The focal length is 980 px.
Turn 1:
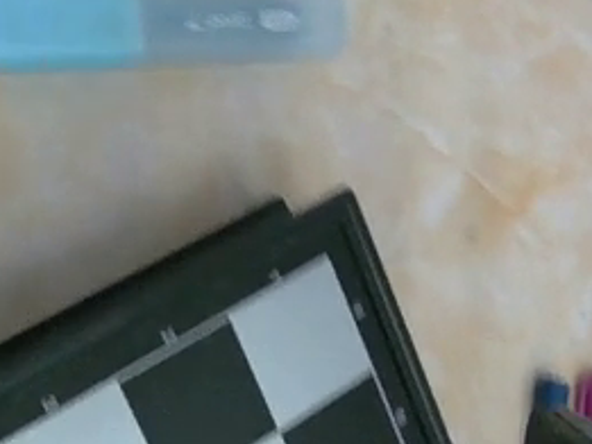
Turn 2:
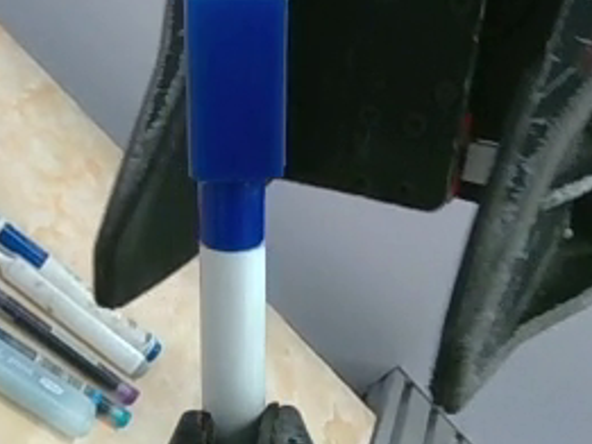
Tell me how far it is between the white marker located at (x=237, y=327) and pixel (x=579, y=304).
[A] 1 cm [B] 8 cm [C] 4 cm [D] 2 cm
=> B
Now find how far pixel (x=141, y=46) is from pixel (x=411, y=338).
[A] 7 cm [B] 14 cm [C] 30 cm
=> C
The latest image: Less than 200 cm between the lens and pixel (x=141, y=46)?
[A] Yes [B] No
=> A
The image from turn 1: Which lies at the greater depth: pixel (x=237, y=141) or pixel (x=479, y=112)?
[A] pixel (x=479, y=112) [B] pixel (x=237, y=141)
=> A
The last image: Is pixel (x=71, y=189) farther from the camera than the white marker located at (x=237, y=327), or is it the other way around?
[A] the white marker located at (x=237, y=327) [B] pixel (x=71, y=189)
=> B
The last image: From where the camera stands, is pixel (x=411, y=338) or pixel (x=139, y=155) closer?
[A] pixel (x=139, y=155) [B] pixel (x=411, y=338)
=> A
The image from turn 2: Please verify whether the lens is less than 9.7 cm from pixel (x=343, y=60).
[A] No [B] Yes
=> A
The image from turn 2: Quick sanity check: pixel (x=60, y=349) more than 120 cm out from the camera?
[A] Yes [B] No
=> B
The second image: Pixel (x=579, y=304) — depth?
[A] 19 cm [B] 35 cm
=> A
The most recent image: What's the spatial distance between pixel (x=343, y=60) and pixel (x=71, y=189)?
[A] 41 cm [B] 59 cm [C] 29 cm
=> A
